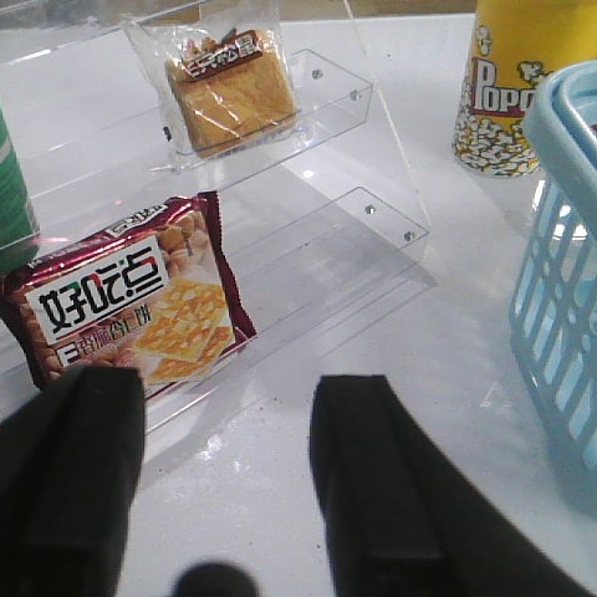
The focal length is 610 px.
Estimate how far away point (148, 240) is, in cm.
35.4
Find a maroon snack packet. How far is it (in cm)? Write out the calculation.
Location: (139, 295)
Endpoints: (28, 361), (228, 268)
Span in the image = √((228 - 28)² + (361 - 268)²) = 221 px
Physical span ≈ 13.6 cm
Depth = focal length · physical span / span in the image = 610 · 13.6 / 221 = 37.5 cm
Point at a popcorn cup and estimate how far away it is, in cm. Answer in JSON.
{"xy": [524, 40], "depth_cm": 48.7}
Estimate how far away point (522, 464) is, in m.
0.382
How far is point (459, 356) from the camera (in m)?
0.442
